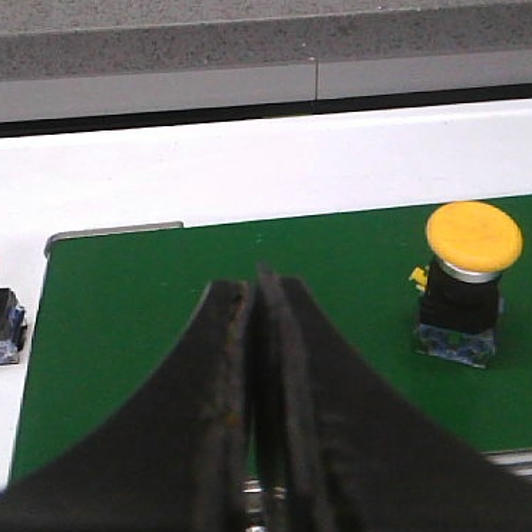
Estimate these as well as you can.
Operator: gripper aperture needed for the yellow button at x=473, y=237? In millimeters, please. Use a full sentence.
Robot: To fit around the yellow button at x=473, y=237, the fingers should spread 38 mm.
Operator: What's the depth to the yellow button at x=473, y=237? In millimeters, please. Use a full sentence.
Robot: The depth of the yellow button at x=473, y=237 is 299 mm.
